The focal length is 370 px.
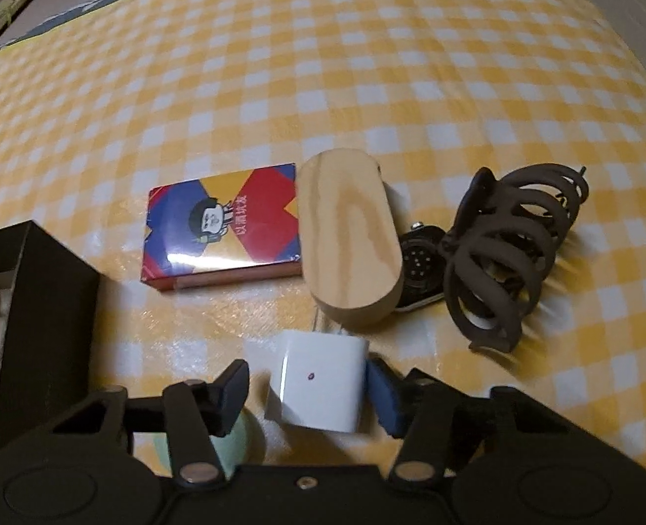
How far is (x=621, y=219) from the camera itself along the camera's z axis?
0.572ft

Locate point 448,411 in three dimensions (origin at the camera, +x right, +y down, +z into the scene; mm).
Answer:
(29, 33, 75)

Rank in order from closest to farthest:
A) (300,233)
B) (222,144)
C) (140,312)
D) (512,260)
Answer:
(512,260), (300,233), (140,312), (222,144)

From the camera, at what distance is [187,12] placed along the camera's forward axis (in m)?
0.319

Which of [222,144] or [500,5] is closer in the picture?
[222,144]

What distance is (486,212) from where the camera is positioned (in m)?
0.148

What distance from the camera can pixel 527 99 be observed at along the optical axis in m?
0.217

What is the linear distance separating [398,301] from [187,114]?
0.201 m

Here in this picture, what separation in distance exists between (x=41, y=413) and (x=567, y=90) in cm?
40.8

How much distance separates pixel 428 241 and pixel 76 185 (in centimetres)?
26.2

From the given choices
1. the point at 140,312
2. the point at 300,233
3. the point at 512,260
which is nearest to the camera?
the point at 512,260

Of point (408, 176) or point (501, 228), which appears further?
point (408, 176)

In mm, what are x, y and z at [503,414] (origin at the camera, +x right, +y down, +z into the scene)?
(42, 34, 72)

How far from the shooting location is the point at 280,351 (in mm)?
142

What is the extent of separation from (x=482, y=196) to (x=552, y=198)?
0.031 metres

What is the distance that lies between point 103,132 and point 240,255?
0.197m

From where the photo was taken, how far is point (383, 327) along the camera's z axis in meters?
0.179

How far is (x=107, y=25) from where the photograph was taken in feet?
1.139

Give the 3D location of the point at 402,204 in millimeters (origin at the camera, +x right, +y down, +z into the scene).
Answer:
(44, -32, 200)

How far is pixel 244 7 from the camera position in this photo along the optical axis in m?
0.304

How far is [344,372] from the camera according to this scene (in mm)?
135

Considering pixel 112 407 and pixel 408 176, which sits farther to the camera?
pixel 408 176

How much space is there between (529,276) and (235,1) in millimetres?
382
